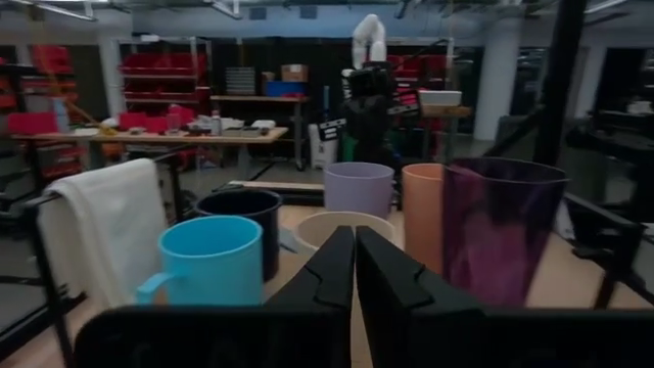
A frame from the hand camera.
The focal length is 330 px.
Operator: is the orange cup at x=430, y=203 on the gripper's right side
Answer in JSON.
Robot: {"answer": true}
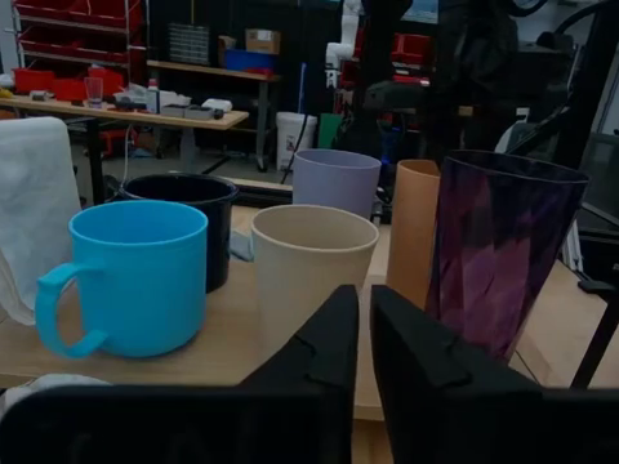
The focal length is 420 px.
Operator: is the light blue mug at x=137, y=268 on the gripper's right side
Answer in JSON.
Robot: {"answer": false}
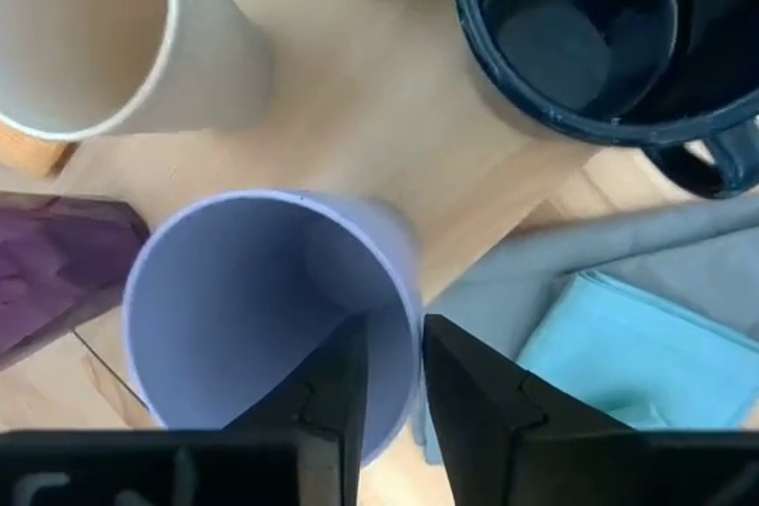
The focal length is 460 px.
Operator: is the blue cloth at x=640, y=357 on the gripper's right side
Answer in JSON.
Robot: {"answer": true}
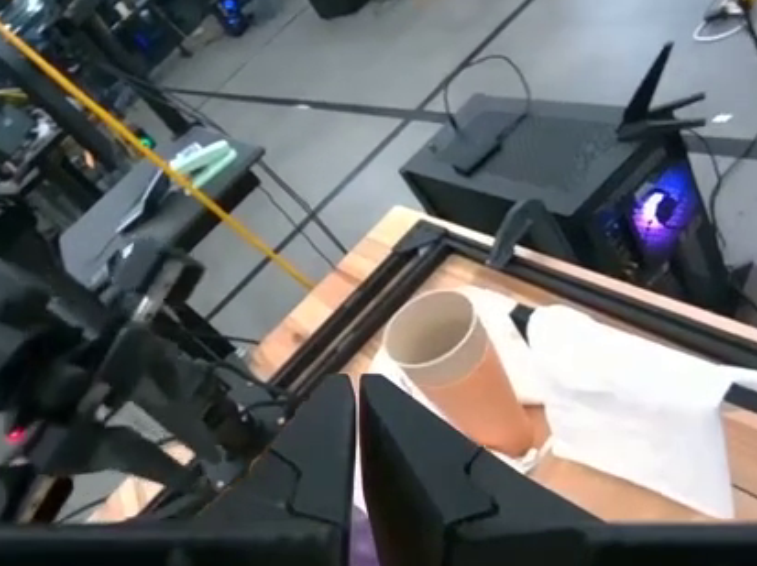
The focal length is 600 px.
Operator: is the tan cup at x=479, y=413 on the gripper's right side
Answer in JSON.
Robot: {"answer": true}
